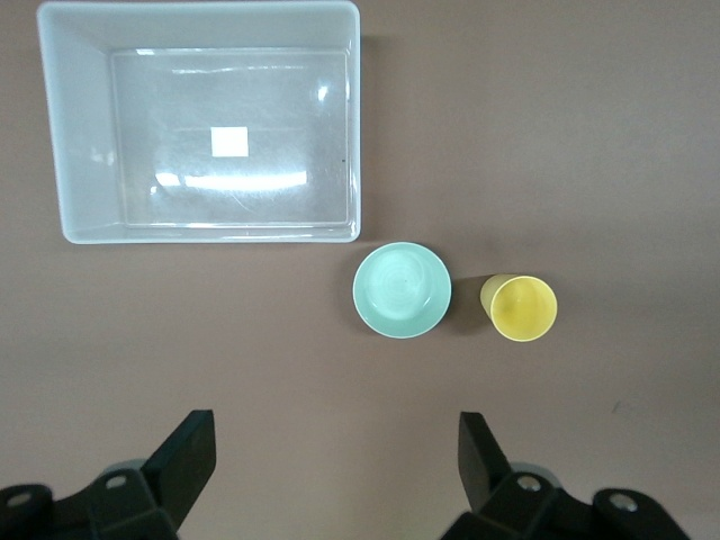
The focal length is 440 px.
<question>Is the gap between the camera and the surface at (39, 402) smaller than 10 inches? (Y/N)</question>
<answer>N</answer>
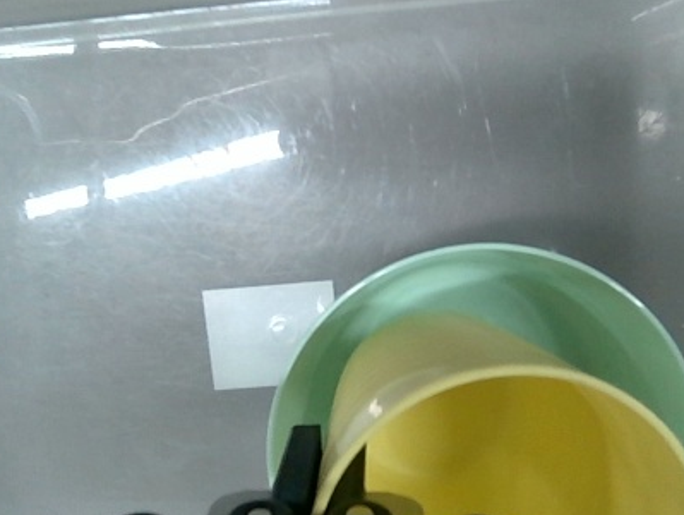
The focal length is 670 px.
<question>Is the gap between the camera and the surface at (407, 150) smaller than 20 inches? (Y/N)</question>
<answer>Y</answer>
